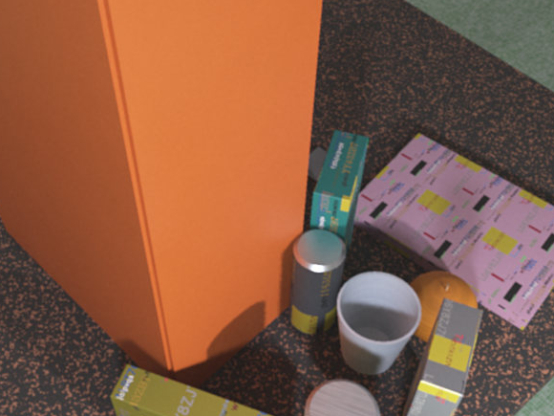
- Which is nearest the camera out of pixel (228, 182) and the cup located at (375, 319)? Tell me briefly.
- Pixel (228, 182), I think.
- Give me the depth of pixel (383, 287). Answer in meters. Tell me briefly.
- 0.802 meters.
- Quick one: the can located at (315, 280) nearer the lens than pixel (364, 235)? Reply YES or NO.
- YES
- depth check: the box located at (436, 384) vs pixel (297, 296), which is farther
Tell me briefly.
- Pixel (297, 296) is further away.
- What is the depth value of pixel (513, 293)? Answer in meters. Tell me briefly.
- Roughly 0.866 meters from the viewpoint.
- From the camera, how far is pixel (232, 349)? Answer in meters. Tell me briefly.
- 0.815 meters or so.
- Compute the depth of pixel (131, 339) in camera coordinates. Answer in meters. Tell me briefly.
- Looks like 0.773 meters.
